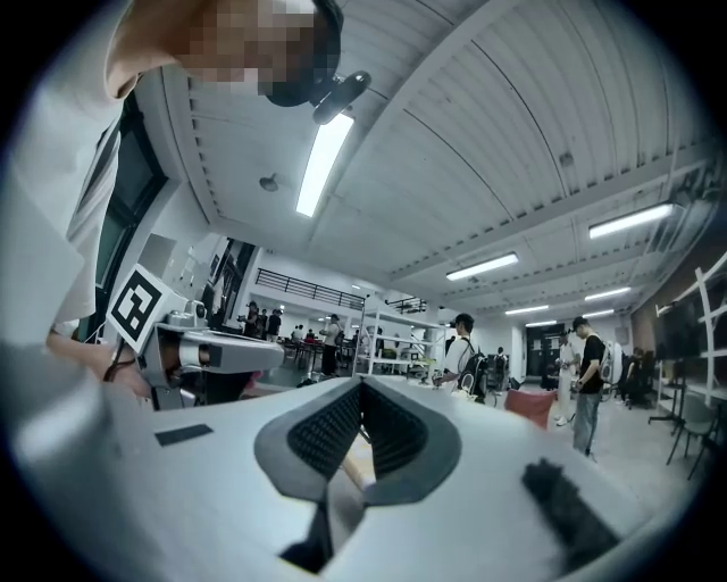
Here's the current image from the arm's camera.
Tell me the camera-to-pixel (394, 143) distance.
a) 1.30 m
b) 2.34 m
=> a
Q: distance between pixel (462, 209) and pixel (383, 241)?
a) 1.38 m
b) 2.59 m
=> a
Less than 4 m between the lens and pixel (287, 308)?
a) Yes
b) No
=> b
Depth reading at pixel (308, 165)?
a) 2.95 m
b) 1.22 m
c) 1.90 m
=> b
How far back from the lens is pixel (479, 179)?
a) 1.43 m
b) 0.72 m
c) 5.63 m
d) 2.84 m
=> a
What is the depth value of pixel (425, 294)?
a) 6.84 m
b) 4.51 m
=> b
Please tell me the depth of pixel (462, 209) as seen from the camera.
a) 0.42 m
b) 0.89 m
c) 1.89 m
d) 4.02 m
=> c
